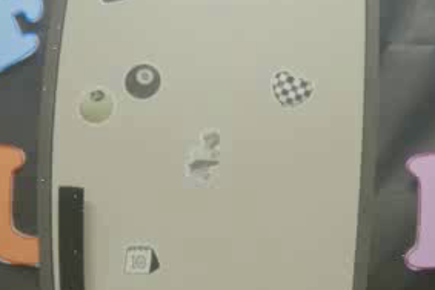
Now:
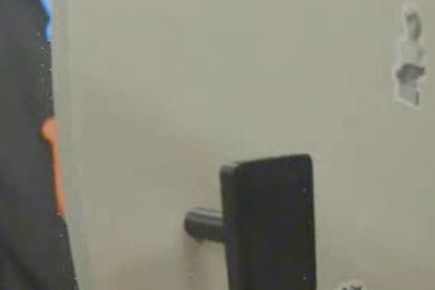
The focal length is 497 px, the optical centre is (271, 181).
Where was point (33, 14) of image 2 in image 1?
out of view
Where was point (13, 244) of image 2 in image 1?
out of view
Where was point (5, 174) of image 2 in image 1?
out of view
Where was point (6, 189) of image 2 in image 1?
out of view
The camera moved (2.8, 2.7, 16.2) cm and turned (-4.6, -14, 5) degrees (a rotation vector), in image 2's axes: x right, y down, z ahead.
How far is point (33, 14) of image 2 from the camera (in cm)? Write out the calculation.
Same point in image 1: out of view, so can't triangulate
Depth by eye ≈ 98.0 cm
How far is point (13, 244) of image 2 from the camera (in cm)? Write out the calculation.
Same point in image 1: out of view, so can't triangulate
Depth by eye ≈ 100.7 cm
